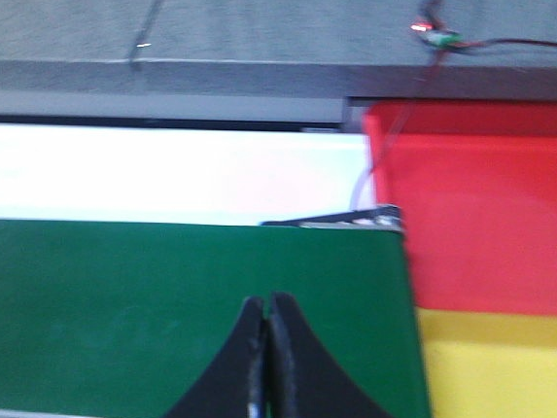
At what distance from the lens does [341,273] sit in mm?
344

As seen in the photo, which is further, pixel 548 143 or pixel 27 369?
pixel 548 143

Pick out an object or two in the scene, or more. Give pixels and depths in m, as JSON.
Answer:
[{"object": "red tray", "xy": [482, 209], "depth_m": 0.471}]

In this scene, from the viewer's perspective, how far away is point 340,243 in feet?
1.180

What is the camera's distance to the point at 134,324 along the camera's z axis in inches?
12.61

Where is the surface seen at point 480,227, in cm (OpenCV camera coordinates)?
(18.9, 1.8, 45.7)

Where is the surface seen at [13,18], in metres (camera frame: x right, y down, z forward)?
(-0.304, -0.217, 0.541)

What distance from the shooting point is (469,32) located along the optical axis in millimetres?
502

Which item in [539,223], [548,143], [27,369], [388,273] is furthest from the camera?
[548,143]

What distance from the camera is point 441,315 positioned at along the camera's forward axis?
1.207 ft

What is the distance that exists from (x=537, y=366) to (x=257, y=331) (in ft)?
1.153

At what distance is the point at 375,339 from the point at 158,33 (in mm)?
392

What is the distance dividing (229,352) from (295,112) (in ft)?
1.570

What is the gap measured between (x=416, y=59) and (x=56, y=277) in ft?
1.236

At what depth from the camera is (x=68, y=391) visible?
0.960 ft

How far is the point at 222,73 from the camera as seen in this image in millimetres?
486

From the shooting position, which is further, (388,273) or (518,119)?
(518,119)

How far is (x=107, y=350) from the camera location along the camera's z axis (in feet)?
1.013
